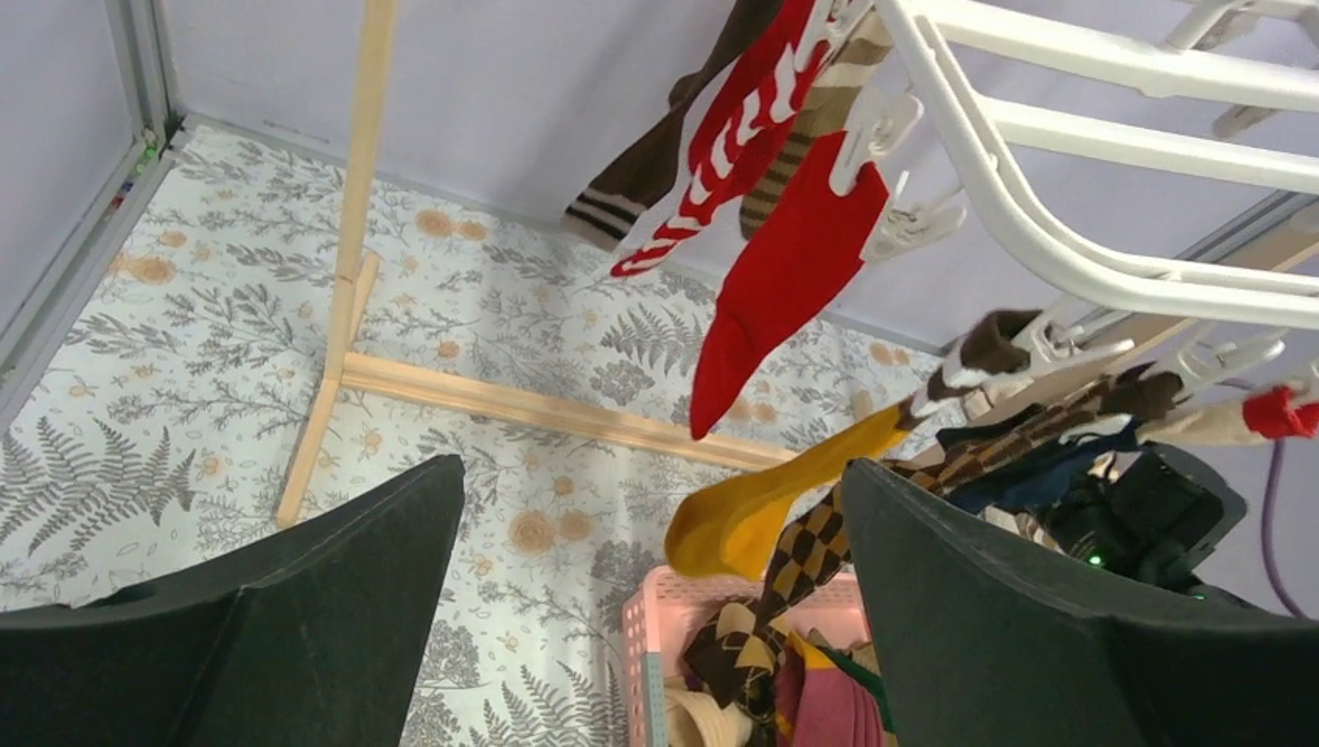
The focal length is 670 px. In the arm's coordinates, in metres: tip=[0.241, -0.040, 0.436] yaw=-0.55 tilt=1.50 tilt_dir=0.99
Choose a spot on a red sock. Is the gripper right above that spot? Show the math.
Red sock: at (798, 263)
Spot straight below the gripper: (406, 728)
Gap right in the image ≈ 0.124 m
Gap up in the image ≈ 0.194 m
Image right, in the arm's axes = (cos(yaw), sin(yaw)) = (cos(-0.55), sin(-0.55)) = (0.853, -0.523)
Image up, in the arm's axes = (-sin(yaw), cos(yaw)) = (0.523, 0.853)
Move = gap right · image right + gap up · image up = 0.124 · (0.853, -0.523) + 0.194 · (0.523, 0.853) = (0.207, 0.101) m
New position = tip + move = (0.241, -0.040) + (0.207, 0.101) = (0.448, 0.061) m
Distance to move = √(0.207² + 0.101²) = 0.230 m
Lined up (within 0.02 m)? 0.230 ≥ 0.02, so no
